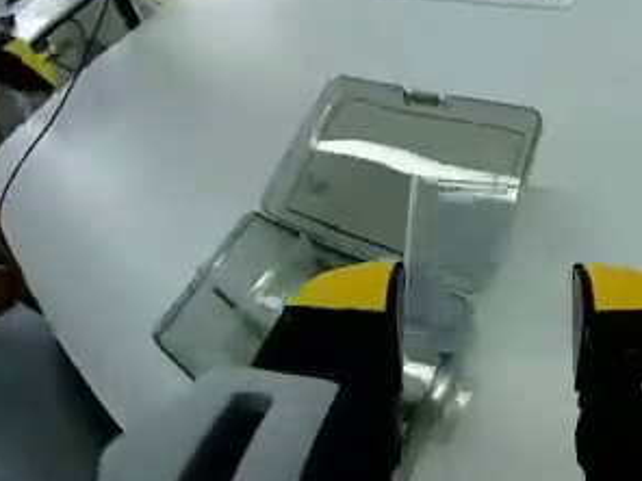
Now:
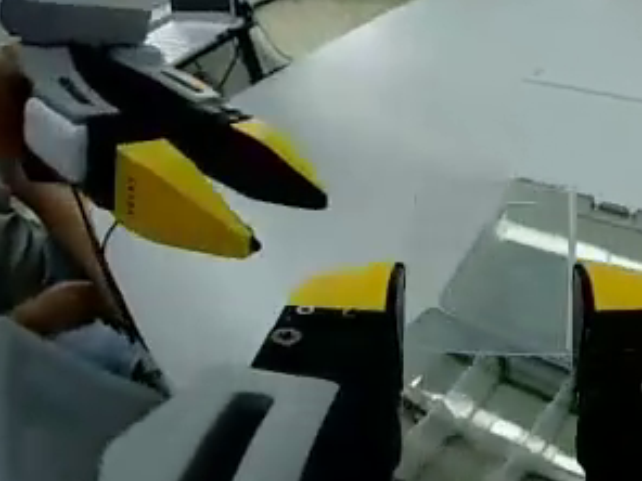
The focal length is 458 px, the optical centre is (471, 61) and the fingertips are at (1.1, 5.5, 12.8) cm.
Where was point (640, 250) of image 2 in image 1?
[457, 142]
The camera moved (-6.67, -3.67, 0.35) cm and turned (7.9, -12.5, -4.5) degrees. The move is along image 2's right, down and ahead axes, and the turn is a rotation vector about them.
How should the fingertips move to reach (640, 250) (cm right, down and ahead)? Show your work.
In image 1: (457, 142)
Lens distortion: too large to triangulate
Estimated depth ≈ 26.6 cm
Right of the camera ≈ 11.0 cm
Down from the camera ≈ 12.4 cm
From the fingertips = (right, down, depth) − fingertips = (11.0, 12.4, 26.6) − (1.1, 5.5, 12.8) = (9.9, 6.9, 13.8) cm
Would the fingertips close on that exact spot? no
